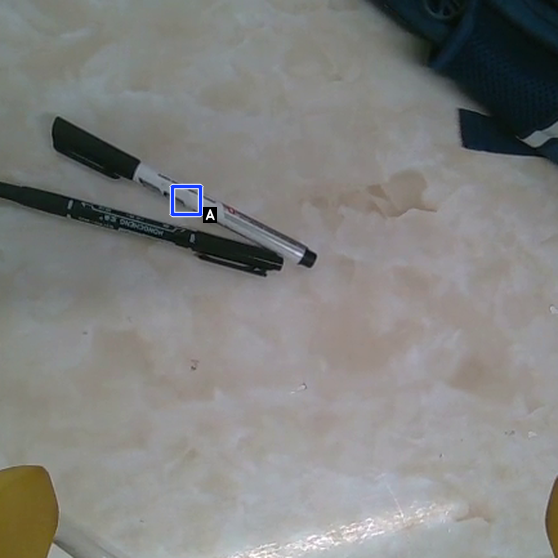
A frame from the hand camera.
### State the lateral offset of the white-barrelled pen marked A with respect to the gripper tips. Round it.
About 0.06 m to the left.

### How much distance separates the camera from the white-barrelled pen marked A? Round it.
0.25 m or so.

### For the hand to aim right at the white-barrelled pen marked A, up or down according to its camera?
Nudge it up.

